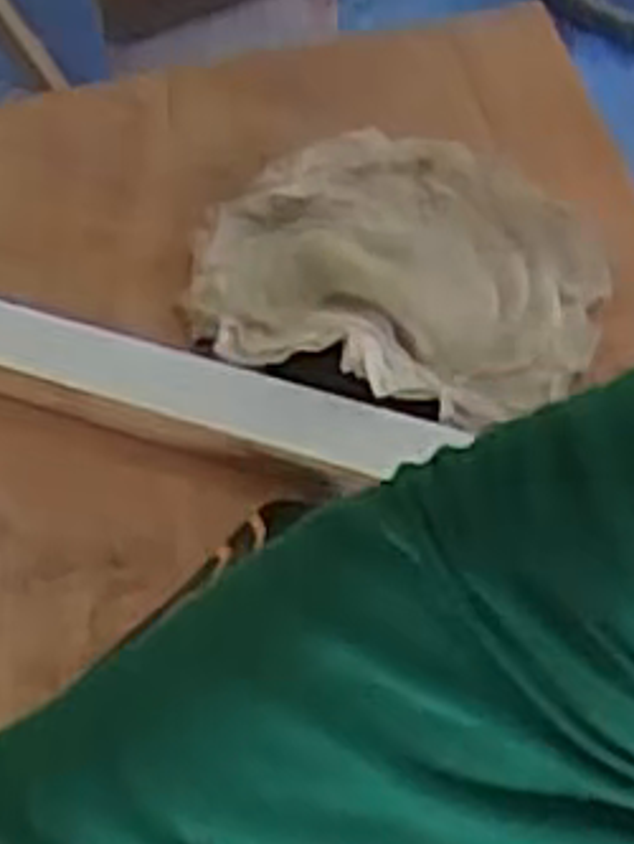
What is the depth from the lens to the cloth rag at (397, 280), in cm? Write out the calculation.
Edge pixels: (205, 224), (600, 339)
Physical size parallel to the image plane: about 18.4 cm
Apparent size = sqrt((600 - 205)^2 + (339 - 224)^2) = 411 px
Focal length: about 1590 px
Distance = focal length * physical size / apparent size = 1590 * 18.4 / 411 = 71.2 cm
